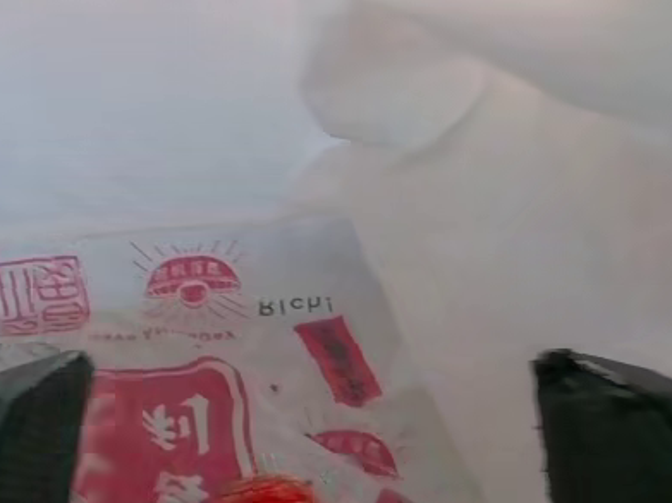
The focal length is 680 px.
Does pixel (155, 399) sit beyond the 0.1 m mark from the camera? Yes.
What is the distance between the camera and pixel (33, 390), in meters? Approximately 0.075 m.
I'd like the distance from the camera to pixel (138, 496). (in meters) Roughly 0.187 m from the viewpoint.
